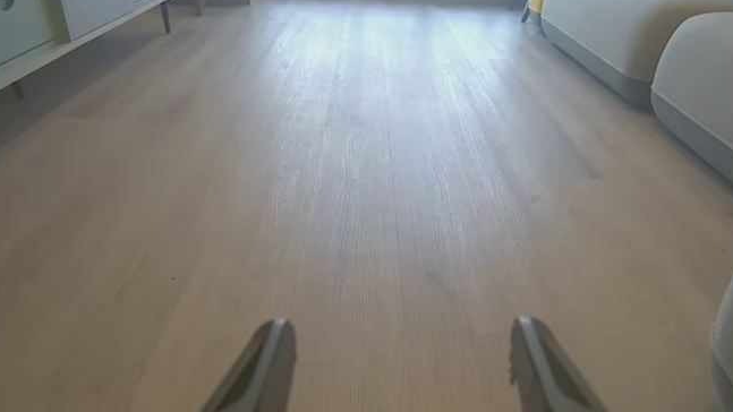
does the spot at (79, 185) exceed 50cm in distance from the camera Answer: Yes
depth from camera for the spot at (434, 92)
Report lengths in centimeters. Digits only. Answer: 192.0
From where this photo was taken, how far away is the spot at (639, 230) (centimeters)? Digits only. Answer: 113.1
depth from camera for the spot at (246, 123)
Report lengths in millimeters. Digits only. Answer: 1631
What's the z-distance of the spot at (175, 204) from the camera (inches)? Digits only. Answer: 47.6
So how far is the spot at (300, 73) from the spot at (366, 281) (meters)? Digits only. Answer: 1.286
